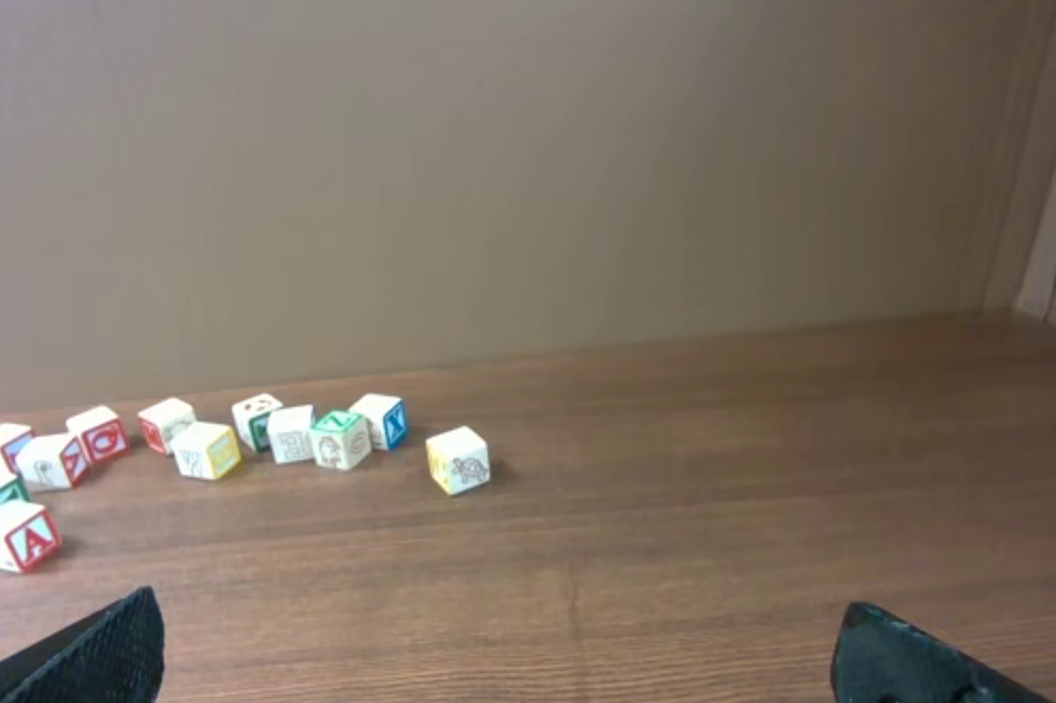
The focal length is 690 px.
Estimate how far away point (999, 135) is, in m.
0.59
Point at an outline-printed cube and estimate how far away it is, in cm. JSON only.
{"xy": [290, 422], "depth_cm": 49.7}
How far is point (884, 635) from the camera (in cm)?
8.3
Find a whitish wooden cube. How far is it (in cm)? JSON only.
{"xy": [456, 448], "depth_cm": 44.9}
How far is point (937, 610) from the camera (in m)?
0.33
